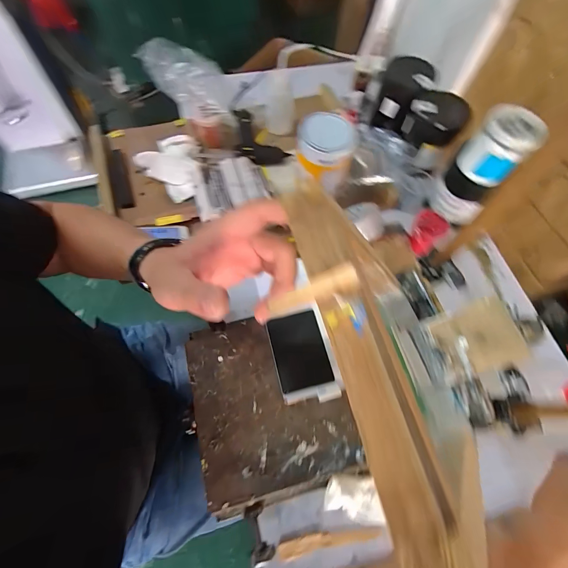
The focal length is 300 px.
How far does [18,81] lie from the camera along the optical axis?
1223mm

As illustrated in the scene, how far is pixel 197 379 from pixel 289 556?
0.906 feet

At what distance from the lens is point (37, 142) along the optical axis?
1.356 meters

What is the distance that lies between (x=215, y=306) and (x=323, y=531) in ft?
1.427

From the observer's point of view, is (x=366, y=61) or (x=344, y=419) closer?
(x=344, y=419)

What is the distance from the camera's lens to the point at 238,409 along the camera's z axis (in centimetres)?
44.4

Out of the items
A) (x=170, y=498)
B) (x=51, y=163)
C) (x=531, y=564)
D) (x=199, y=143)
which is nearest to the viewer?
(x=531, y=564)

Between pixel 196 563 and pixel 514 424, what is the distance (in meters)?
1.041

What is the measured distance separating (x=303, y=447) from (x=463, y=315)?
0.273m

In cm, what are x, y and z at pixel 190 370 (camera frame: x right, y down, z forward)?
(-14.1, 13.0, 45.8)

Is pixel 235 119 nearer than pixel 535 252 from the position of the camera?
Yes

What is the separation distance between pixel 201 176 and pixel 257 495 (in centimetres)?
54.5

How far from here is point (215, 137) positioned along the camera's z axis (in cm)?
71.1

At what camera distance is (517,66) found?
3.258ft

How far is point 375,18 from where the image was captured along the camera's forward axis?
77.7 cm

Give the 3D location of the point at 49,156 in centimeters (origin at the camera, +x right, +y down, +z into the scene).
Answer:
(-108.2, -58.8, 139.9)

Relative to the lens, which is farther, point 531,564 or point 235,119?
point 235,119

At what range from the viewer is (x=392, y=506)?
12.4 centimetres

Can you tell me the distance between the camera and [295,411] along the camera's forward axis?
44.1 cm

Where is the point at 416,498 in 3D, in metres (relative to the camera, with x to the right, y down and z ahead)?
(0.053, 0.085, 0.120)

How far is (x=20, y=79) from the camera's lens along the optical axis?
1.225 m

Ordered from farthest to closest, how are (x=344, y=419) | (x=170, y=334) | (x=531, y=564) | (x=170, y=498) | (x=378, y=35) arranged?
1. (x=378, y=35)
2. (x=170, y=334)
3. (x=170, y=498)
4. (x=344, y=419)
5. (x=531, y=564)

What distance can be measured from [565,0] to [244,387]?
4.177ft
